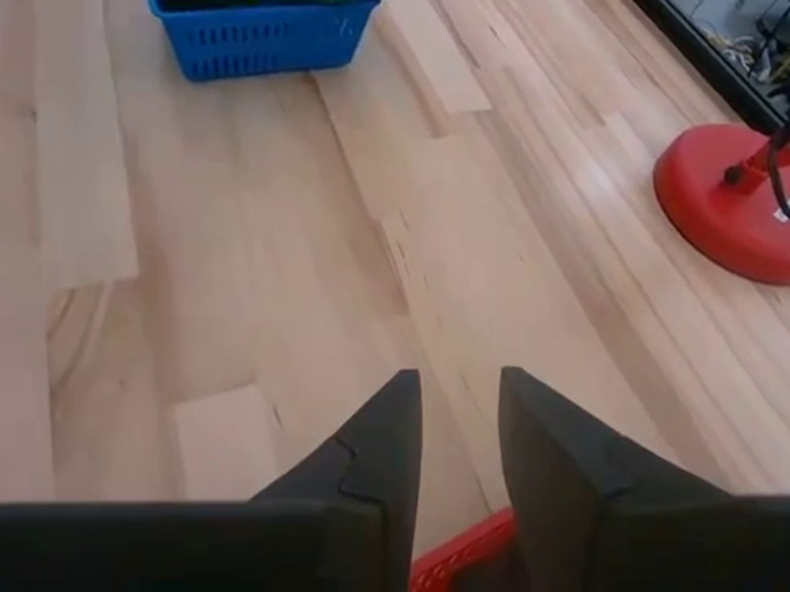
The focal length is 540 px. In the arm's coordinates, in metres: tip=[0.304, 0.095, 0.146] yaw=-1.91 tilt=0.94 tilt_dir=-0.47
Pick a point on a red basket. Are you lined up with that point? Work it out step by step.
Red basket: at (486, 540)
Where the gripper would land if lowered straight down: (376, 527)
Gap right in the image ≈ 0.036 m
Gap up in the image ≈ -0.012 m
Image right, in the arm's axes = (cos(yaw), sin(yaw)) = (cos(-1.91), sin(-1.91)) = (-0.333, -0.943)
Image up, in the arm's axes = (-sin(yaw), cos(yaw)) = (0.943, -0.333)
Move = gap right × image right + gap up × image up = 0.036 × (-0.333, -0.943) + (-0.012) × (0.943, -0.333) = (-0.023, -0.030) m
New position = tip + move = (0.304, 0.095) + (-0.023, -0.030) = (0.281, 0.065) m
Distance to move = √((-0.023)² + (-0.030)²) = 0.038 m
Lined up (within 0.02 m)? 0.038 ≥ 0.02, so no
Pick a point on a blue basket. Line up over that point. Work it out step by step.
Blue basket: at (250, 40)
Where the gripper would land if lowered straight down: (376, 527)
Gap right in the image ≈ -0.102 m
Gap up in the image ≈ 0.297 m
Image right, in the arm's axes = (cos(yaw), sin(yaw)) = (cos(-1.91), sin(-1.91)) = (-0.333, -0.943)
Image up, in the arm's axes = (-sin(yaw), cos(yaw)) = (0.943, -0.333)
Move = gap right × image right + gap up × image up = -0.102 × (-0.333, -0.943) + 0.297 × (0.943, -0.333) = (0.314, -0.003) m
New position = tip + move = (0.304, 0.095) + (0.314, -0.003) = (0.618, 0.092) m
Distance to move = √(0.314² + (-0.003)²) = 0.314 m
Lined up already (within 0.02 m)? 0.314 ≥ 0.02, so no
